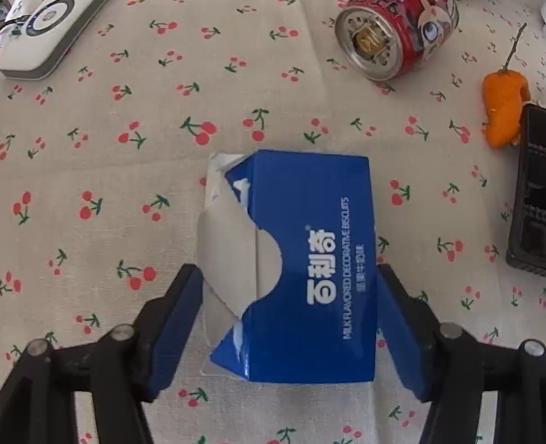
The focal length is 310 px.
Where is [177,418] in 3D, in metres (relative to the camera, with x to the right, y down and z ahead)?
(-0.042, 0.087, 0.112)

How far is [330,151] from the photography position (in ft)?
0.491

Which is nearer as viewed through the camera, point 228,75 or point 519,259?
point 519,259

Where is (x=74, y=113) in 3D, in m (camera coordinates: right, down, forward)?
(-0.112, -0.057, 0.142)

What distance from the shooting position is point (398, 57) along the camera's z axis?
0.135m

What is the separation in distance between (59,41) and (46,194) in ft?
0.335

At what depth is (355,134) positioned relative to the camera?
15.4 centimetres

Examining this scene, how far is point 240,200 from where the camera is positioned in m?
0.119

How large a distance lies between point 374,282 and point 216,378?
7.6 cm

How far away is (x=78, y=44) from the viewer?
6.07 inches

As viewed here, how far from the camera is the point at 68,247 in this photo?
12.6 cm

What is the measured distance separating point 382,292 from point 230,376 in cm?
7.0

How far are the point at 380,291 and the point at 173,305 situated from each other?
0.071 metres

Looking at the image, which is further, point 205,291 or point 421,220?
point 421,220

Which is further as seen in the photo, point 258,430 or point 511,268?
point 511,268

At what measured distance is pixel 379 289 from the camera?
0.107 meters

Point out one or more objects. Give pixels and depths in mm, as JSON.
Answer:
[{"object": "blue biscuit box", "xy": [313, 269], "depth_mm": 110}, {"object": "cherry-print table", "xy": [106, 156], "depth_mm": 138}]

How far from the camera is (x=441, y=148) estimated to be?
6.22 inches
